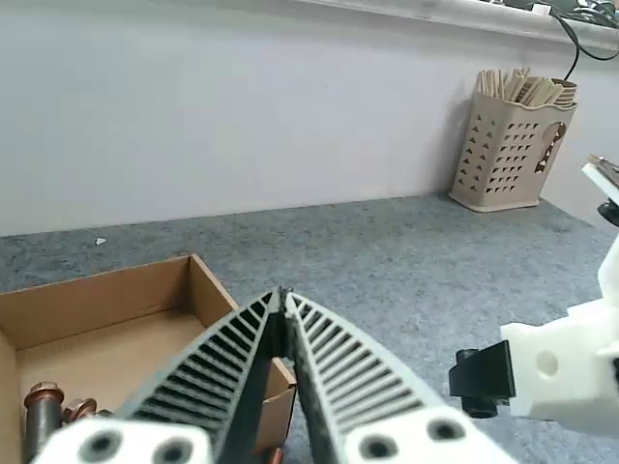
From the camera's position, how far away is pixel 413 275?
1.531 ft

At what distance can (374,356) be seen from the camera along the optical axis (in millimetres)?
95

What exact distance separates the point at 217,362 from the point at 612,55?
821mm

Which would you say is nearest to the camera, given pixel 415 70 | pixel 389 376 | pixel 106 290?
pixel 389 376

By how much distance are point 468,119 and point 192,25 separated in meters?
0.404

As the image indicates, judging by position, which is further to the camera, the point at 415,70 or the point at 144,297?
the point at 415,70

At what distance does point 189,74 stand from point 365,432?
42.6 cm

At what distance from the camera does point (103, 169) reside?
17.31 inches

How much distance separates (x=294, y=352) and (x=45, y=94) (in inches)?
15.24

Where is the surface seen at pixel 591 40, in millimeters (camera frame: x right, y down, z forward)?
(418, -287, 645)

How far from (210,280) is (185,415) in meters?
0.251

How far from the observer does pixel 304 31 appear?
463 mm

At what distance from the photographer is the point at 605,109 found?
2.384ft

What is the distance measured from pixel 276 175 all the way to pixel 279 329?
0.425 metres

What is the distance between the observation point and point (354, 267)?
0.465 m

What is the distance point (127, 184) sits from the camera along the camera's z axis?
1.500 feet

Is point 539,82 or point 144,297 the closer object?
point 144,297

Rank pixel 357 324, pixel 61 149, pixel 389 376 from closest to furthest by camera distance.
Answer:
pixel 389 376
pixel 357 324
pixel 61 149

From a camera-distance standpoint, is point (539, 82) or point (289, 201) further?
point (539, 82)

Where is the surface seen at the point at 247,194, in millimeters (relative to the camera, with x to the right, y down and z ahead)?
(-75, -47, 528)

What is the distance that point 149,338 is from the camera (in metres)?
0.333

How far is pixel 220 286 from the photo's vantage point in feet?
1.051

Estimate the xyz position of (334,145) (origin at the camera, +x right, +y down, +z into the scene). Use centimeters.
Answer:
(3.1, -11.1, 55.0)
